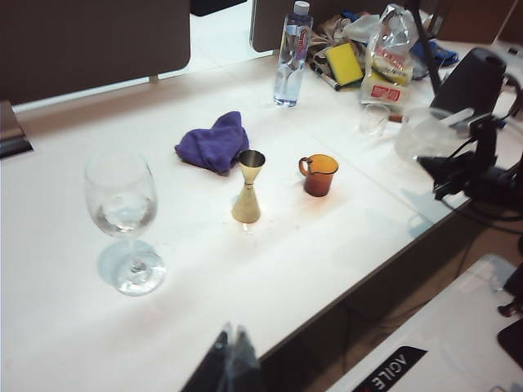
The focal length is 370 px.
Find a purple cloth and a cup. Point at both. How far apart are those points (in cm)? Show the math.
Purple cloth: at (211, 149), depth ≈ 72.8 cm
Cup: at (322, 167), depth ≈ 69.0 cm
Difference across the image ≈ 21.6 cm
Depth difference = 72.8 - 69.0 = 3.8 cm
Total distance = √(difference across the image² + depth difference²) = √(21.6² + 3.8²) = 21.9 cm
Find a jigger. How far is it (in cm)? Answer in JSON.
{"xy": [246, 210], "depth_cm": 62.5}
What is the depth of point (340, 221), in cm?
67.2
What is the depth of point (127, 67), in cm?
86.4
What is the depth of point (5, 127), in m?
0.742
